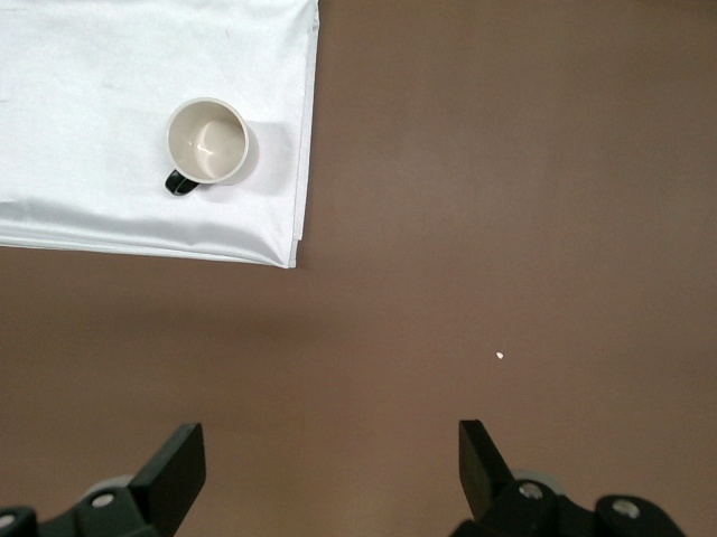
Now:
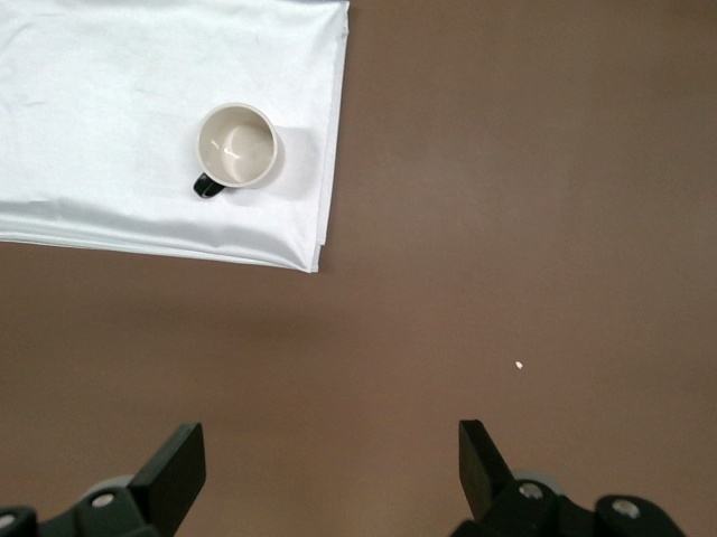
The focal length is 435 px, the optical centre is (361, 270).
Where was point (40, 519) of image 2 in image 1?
on the gripper
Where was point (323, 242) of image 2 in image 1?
[300, 237]
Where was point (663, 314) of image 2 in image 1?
[642, 302]
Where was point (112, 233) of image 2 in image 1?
[85, 233]
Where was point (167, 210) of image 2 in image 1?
[140, 209]
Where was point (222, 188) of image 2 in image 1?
[195, 185]
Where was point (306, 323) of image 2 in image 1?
[285, 320]
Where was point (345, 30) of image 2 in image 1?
[316, 23]
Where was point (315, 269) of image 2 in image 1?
[292, 264]
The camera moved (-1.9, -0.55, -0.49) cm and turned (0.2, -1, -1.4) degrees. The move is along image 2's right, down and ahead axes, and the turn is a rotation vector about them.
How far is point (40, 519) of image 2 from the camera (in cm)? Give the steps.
In image 1: it moves with the camera, so can't triangulate
Depth by eye ≈ 63.4 cm
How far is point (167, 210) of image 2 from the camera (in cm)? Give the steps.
In image 1: (140, 209)
Lens distortion: small
Without the rotation = (140, 209) rotated by (-0.2, 1, 1.4) degrees = (151, 206)
Disparity in x = 151 − 167 = -16 px
Pixels from centre = 151 − 361 = -210 px
Depth = (focal length × move right − pixels from centre × move ahead) / disparity = (435 × (-1.9) − (-210) × (-0.49)) / (-16) = (-826.5 − 102.9) / (-16) = -929.4 / (-16) = 58.1 cm
